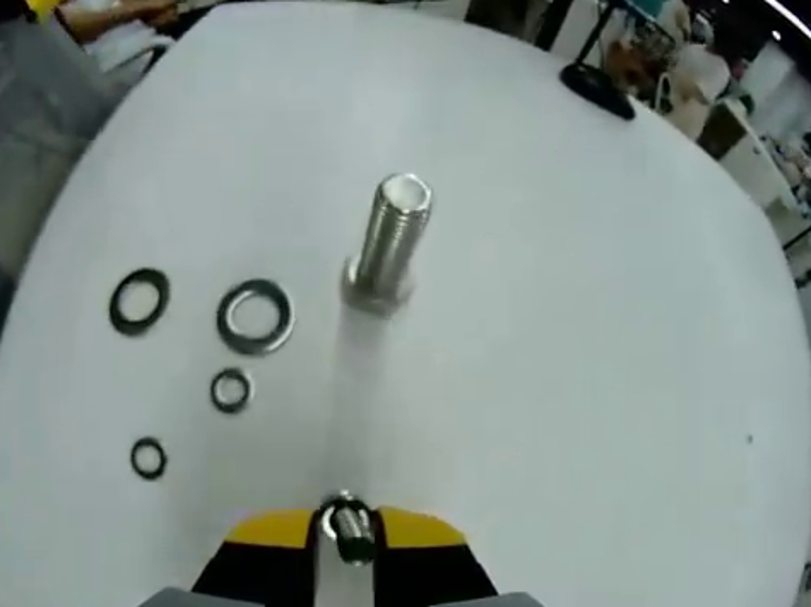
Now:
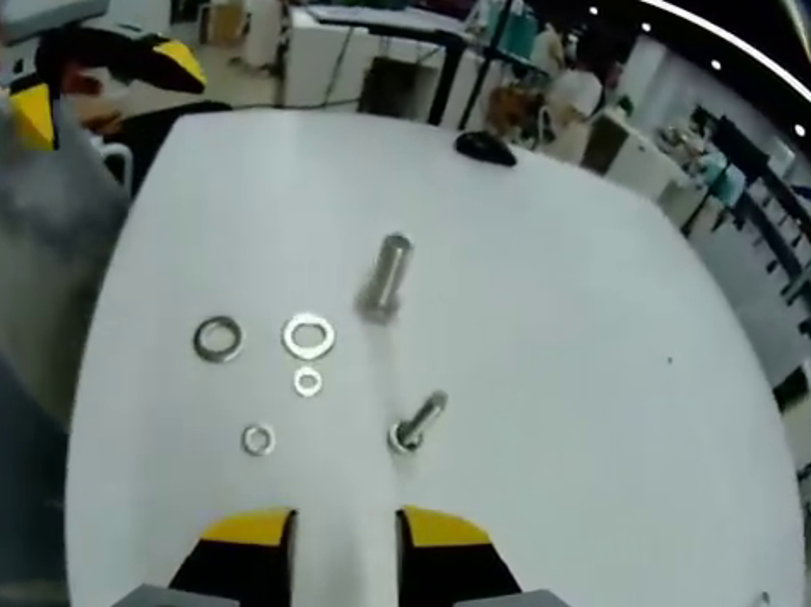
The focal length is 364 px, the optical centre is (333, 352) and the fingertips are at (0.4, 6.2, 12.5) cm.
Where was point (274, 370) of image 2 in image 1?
[195, 360]
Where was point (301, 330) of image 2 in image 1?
[250, 307]
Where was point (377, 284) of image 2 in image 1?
[376, 256]
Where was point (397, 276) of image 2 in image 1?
[404, 249]
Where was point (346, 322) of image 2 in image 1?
[323, 303]
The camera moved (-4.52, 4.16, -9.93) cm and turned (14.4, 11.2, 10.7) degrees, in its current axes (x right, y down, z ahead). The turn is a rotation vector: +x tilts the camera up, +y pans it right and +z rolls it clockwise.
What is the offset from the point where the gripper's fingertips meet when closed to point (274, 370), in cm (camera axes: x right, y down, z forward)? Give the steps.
In image 1: (195, 360)
Lens distortion: small
With the camera's turn undone = (195, 360) rotated by (-14.4, -11.2, -10.7) degrees = (110, 497)
Shift in x = 110 − 274 = -164 px
Pixels from centre = 110 − 333 = -223 px
Depth = (focal length × move right − pixels from centre × move ahead) ÷ shift = (364 × (-4.52) − (-223) × (-9.93)) ÷ (-164) = (-1645.28 − 2214.39) ÷ (-164) = -3859.67 ÷ (-164) = 23.5 cm
Right of the camera = (x − centre x) × depth ÷ focal length = (274 − 333) × 23.5 ÷ 364 = -3.8 cm
Down from the camera = (y − centre y) × depth ÷ focal length = (370 − 352) × 23.5 ÷ 364 = 1.2 cm
From the fingertips = (right, down, depth) − fingertips = (-3.8, 1.2, 23.5) − (0.4, 6.2, 12.5) = (-4.2, -5.0, 11.0) cm
If I closed now, would that point be between the fingertips? no
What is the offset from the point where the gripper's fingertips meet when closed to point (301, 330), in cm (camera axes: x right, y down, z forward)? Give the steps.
In image 1: (250, 307)
Lens distortion: small
With the camera's turn undone = (250, 307) rotated by (-14.4, -11.2, -10.7) degrees = (171, 423)
Shift in x = 171 − 301 = -130 px
Pixels from centre = 171 − 333 = -162 px
Depth = (focal length × move right − pixels from centre × move ahead) ÷ shift = (364 × (-4.52) − (-162) × (-9.93)) ÷ (-130) = (-1645.28 − 1608.66) ÷ (-130) = -3253.94 ÷ (-130) = 25.0 cm
Right of the camera = (x − centre x) × depth ÷ focal length = (301 − 333) × 25.0 ÷ 364 = -2.2 cm
Down from the camera = (y − centre y) × depth ÷ focal length = (330 − 352) × 25.0 ÷ 364 = -1.5 cm
From the fingertips = (right, down, depth) − fingertips = (-2.2, -1.5, 25.0) − (0.4, 6.2, 12.5) = (-2.6, -7.7, 12.5) cm
If I closed now, would that point be between the fingertips? no
